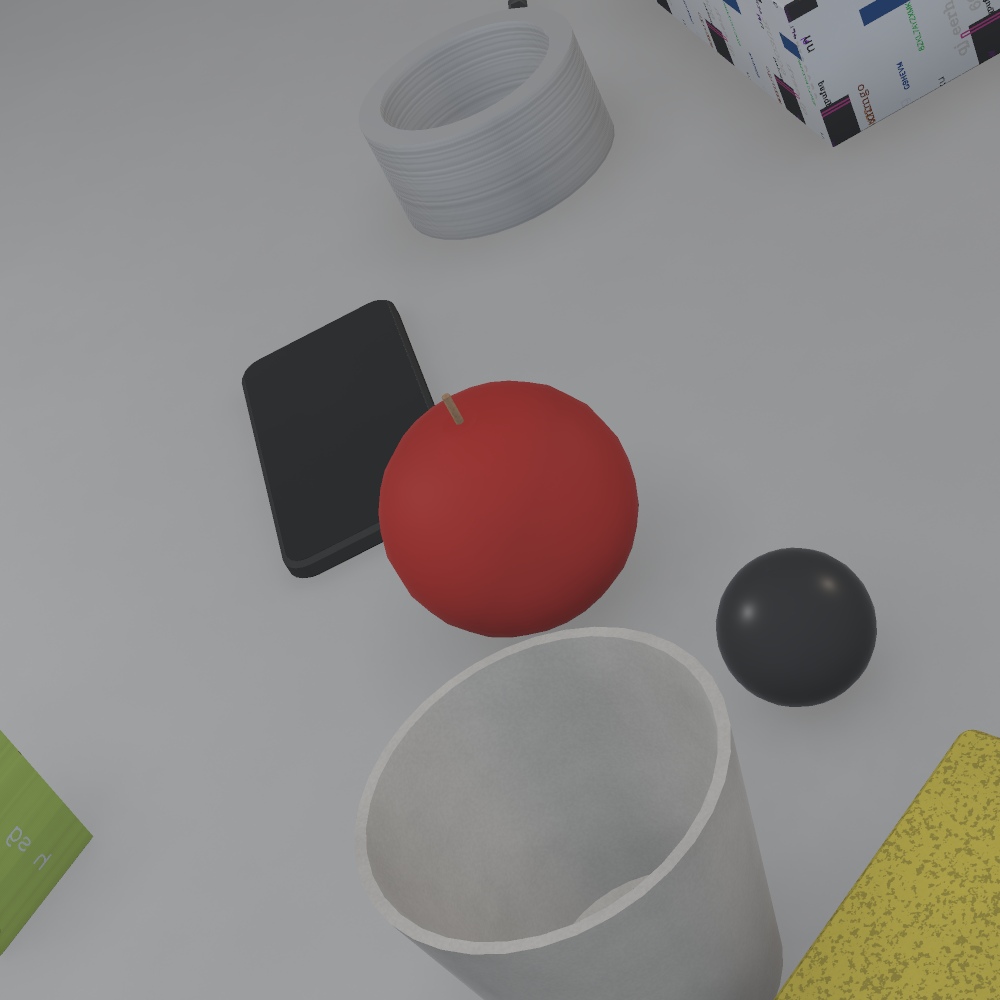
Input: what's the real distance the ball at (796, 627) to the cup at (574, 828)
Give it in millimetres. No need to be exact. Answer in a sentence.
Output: As the crow flies, the ball at (796, 627) to the cup at (574, 828) is 77 mm.
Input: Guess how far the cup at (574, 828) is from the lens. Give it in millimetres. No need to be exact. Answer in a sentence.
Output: The cup at (574, 828) appears at a camera distance of 480 mm.
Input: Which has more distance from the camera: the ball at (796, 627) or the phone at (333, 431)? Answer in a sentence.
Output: Out of the phone at (333, 431) and the ball at (796, 627), the one further from the camera is the phone.
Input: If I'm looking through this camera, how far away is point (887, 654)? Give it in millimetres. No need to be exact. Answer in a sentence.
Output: In camera coordinates, point (887, 654) has a depth of 516 mm.
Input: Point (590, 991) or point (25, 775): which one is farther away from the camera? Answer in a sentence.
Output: Of point (590, 991) and point (25, 775), the one farther from the camera is point (25, 775).
